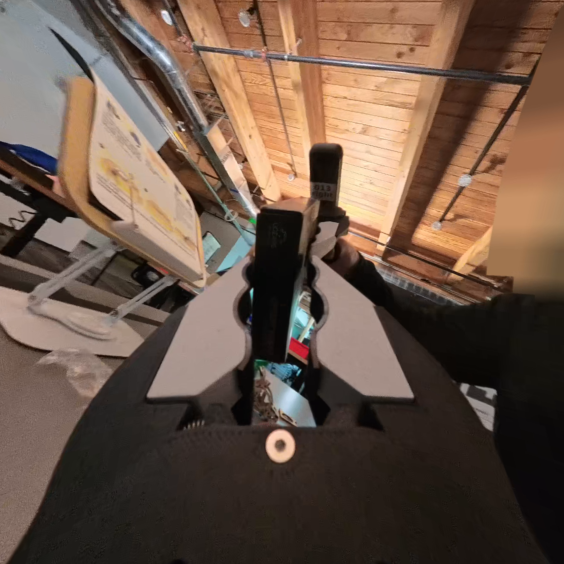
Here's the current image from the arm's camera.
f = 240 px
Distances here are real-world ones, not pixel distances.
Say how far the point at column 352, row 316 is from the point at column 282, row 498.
About 5.9 cm

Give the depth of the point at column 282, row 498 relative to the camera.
About 4.2 cm

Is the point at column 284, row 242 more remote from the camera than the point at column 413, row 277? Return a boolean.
False

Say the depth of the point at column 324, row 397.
About 7.5 cm

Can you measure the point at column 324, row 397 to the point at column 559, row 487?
About 33.1 cm

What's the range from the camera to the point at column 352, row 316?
About 8.8 cm

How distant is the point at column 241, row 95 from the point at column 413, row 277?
About 386.4 cm

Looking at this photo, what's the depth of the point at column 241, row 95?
About 336.0 cm

